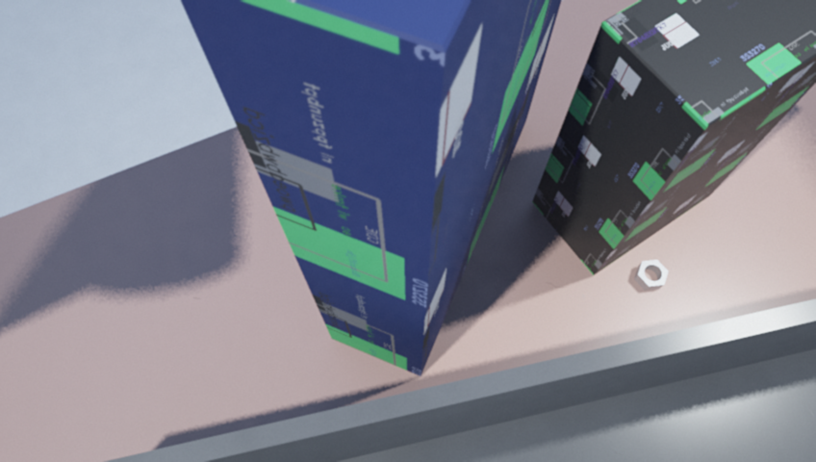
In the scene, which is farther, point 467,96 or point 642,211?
point 642,211

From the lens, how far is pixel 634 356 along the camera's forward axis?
10.24 inches

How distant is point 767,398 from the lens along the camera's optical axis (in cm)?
36.8

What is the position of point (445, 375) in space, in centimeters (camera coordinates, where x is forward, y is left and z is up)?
(37.7, -2.1, -8.4)

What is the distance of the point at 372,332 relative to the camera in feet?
1.068

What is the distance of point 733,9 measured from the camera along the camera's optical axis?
0.269 m

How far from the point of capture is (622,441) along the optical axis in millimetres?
359

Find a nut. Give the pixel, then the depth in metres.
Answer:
(654, 268), 0.398 metres

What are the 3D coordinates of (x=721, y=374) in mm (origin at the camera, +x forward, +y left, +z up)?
(373, -180, -83)

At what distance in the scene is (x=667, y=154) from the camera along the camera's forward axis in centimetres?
27.6

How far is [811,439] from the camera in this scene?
1.178ft

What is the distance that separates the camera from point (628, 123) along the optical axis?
28.8cm

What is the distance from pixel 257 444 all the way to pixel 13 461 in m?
0.200

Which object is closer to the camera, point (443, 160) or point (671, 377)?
point (443, 160)

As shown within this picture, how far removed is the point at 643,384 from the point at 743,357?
5.1cm

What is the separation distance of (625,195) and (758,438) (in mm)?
162

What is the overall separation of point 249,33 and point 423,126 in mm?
40

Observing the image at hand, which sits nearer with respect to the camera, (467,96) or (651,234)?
(467,96)
